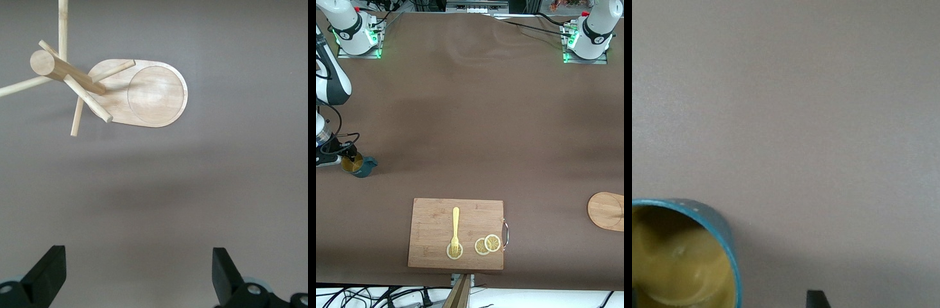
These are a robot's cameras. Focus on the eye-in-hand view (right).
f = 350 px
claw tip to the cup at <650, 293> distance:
3.9 inches
